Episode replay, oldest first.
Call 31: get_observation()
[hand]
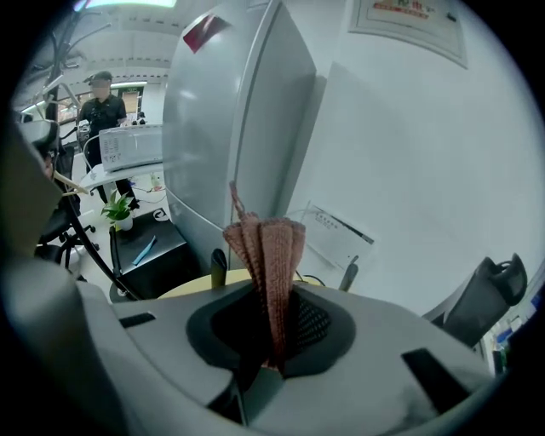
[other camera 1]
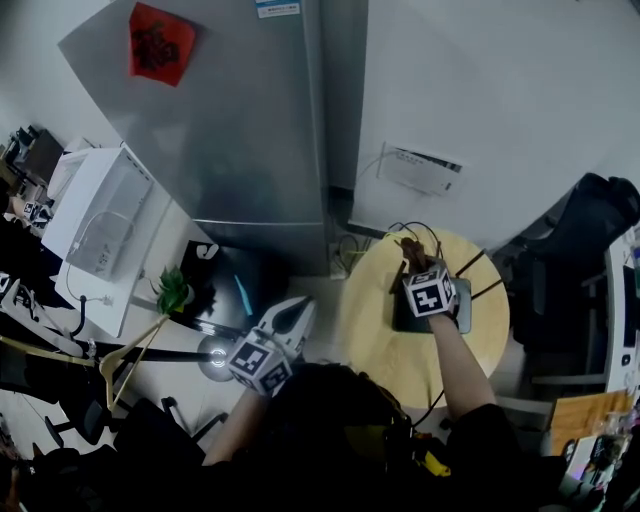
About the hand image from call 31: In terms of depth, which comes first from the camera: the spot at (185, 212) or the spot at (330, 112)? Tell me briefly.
The spot at (330, 112), it seems.
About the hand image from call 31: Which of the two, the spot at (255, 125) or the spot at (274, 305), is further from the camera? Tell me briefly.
Farther: the spot at (255, 125)
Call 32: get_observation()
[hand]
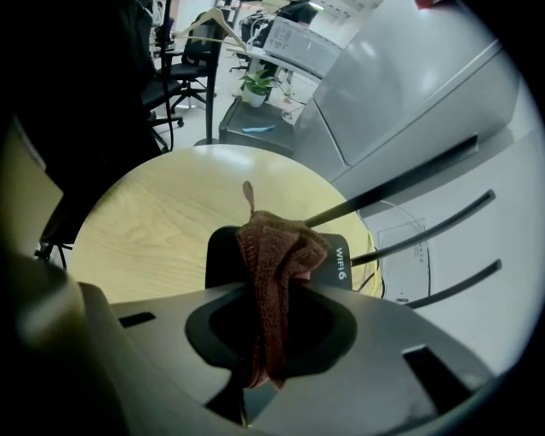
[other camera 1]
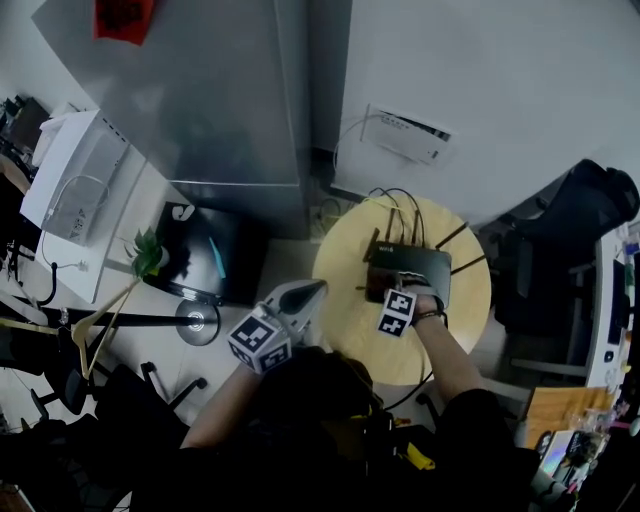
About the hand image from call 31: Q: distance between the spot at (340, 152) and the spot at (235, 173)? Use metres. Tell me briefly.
0.374 m or so.
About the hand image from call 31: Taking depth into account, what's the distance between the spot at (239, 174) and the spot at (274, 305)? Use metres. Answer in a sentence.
It's about 0.388 m.
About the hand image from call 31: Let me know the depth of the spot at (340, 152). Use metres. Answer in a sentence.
Its depth is about 0.408 m.
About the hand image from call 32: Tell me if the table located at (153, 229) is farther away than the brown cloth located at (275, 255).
yes
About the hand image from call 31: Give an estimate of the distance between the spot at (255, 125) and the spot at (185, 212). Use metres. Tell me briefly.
About 0.494 m apart.
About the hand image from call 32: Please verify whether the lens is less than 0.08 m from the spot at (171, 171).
no
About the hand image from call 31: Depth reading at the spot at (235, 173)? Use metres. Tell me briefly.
0.375 m.
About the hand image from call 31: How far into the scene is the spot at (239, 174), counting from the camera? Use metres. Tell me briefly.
Maybe 0.398 m.
